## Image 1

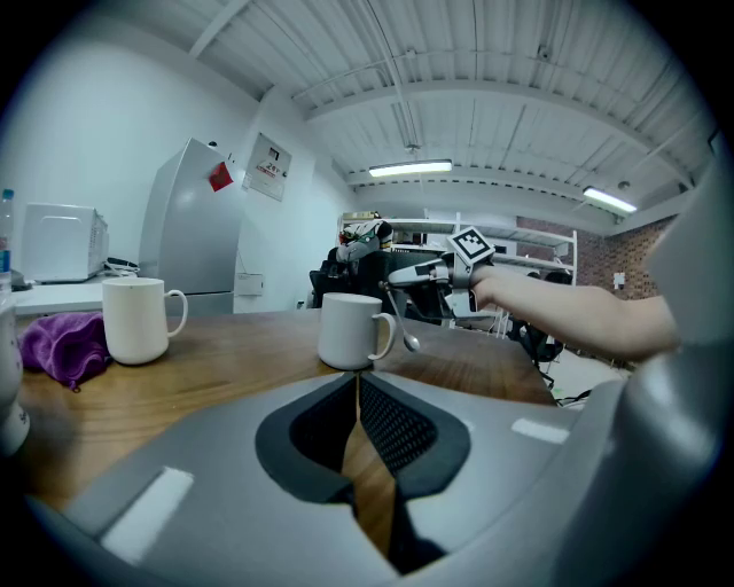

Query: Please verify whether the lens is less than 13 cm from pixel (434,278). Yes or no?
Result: no
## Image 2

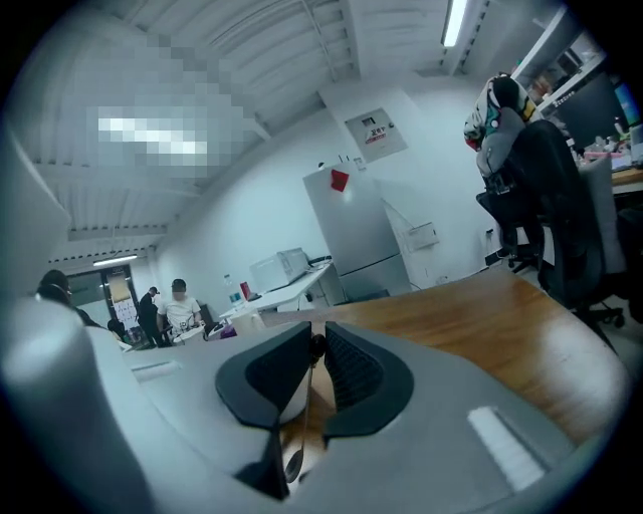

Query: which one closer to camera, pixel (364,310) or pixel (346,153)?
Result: pixel (364,310)
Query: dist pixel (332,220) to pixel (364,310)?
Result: 84.5 cm
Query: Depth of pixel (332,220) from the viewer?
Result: 110.5 cm
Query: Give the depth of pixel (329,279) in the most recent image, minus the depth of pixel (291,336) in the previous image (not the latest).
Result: 139.3 cm
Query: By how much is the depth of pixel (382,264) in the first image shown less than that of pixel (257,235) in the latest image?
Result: 88.9 cm
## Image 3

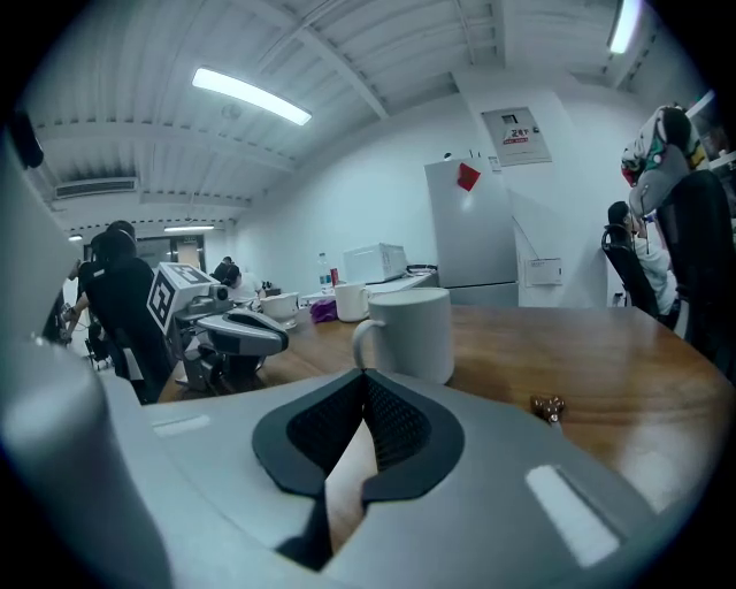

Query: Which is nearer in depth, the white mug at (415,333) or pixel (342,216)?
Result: the white mug at (415,333)
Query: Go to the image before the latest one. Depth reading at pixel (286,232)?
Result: 179.9 cm
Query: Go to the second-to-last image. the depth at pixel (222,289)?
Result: 226.7 cm
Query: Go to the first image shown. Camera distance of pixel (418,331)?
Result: 46.8 cm
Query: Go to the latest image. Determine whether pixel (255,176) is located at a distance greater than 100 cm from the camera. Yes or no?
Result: yes
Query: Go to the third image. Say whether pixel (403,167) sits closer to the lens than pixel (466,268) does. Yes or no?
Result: no
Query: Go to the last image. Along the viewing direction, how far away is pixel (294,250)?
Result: 261.6 cm
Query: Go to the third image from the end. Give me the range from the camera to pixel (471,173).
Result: 218.5 cm
